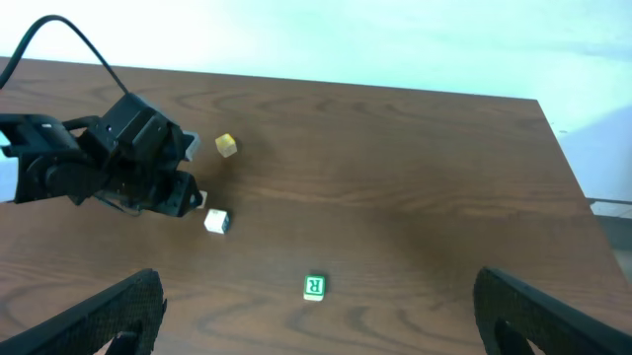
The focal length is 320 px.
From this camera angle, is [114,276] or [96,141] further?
[114,276]

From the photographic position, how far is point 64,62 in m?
0.795

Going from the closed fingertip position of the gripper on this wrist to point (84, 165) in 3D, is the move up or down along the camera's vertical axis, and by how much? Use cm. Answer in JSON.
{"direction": "up", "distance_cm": 4.6}

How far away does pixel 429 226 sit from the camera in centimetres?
59.0

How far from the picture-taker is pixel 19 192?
28.5 cm

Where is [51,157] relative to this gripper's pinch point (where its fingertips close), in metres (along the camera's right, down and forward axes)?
(-0.243, -0.052, 0.201)

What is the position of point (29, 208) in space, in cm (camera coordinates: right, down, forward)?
(-51.3, 5.9, 57.3)

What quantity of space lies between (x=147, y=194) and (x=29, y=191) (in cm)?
13.5

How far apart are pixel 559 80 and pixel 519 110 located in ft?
0.368

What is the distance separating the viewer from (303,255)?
0.549 m

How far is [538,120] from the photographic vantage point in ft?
2.496

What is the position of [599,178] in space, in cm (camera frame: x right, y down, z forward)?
(93.9, 1.0, 103.8)

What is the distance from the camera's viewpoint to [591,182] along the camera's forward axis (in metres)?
1.060

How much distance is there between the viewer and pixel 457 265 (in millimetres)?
551

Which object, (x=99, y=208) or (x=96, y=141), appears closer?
(x=96, y=141)

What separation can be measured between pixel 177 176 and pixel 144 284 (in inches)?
15.84

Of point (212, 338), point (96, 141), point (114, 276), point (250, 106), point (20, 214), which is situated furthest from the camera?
point (250, 106)

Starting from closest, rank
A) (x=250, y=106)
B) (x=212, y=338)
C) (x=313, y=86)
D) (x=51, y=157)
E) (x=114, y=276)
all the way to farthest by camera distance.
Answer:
(x=51, y=157)
(x=212, y=338)
(x=114, y=276)
(x=250, y=106)
(x=313, y=86)

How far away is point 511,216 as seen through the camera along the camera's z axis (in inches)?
24.02

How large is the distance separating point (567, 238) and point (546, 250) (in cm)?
5.8

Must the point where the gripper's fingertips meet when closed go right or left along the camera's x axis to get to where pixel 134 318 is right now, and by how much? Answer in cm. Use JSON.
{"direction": "left", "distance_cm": 4.6}

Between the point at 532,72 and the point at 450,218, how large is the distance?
443 mm

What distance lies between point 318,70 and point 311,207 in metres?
0.372

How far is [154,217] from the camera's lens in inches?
22.63

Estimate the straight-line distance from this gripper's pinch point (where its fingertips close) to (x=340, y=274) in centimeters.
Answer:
45.9

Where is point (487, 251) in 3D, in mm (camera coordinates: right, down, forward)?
(311, 136, 568)
